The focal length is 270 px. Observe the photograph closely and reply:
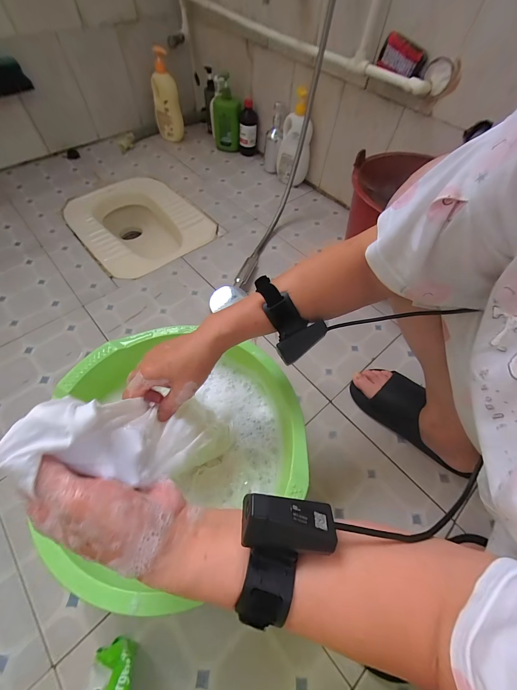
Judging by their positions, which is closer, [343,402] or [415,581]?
[415,581]

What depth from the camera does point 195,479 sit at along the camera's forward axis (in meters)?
0.41

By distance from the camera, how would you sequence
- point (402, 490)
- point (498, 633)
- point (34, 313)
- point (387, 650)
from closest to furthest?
point (498, 633) < point (387, 650) < point (402, 490) < point (34, 313)

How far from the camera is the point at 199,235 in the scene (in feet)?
2.85

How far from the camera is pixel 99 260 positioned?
0.80m

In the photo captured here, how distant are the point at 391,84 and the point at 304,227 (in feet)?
1.27

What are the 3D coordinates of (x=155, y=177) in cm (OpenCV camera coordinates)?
(-38.8, -63.0, 102.1)

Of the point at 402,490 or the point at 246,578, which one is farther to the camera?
the point at 402,490

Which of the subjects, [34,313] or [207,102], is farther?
[207,102]

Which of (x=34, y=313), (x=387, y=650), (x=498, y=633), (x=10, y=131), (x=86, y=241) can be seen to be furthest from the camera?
(x=10, y=131)

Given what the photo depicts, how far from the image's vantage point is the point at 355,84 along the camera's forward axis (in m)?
0.73

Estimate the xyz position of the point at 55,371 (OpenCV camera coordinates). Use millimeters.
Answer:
(-459, 60, 613)

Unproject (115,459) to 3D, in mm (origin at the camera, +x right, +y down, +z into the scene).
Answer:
(-111, 89, 212)

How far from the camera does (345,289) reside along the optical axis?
344 mm

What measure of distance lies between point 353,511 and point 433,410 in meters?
0.23

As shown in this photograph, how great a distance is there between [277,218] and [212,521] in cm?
91.3

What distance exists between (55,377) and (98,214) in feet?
2.22

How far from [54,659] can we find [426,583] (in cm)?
53.6

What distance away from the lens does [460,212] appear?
0.704 ft

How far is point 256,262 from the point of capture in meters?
0.79

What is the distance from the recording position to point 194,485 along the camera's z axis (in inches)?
15.77

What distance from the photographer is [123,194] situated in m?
0.98

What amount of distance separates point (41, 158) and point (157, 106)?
1.585ft
